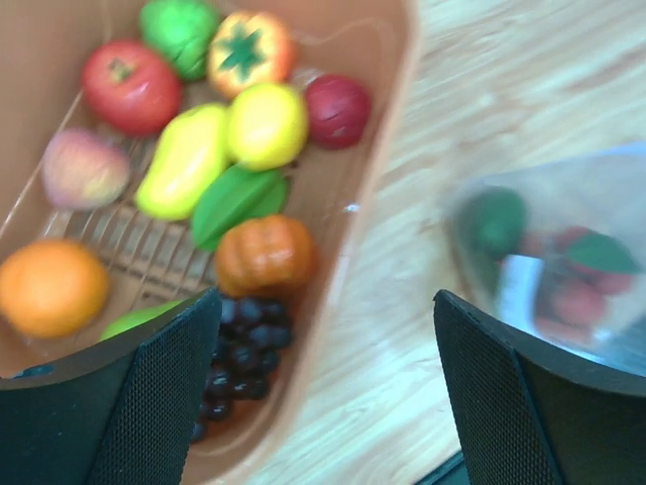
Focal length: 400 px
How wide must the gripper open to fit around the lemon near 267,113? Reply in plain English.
The physical width of the lemon near 267,113 comes out to 6.5 cm.
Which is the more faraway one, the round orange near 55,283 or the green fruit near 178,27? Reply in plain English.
When the round orange near 55,283 and the green fruit near 178,27 are compared by camera distance, the farther is the green fruit.
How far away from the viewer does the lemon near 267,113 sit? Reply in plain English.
The z-distance from the camera to the lemon near 267,113 is 30.1 cm.
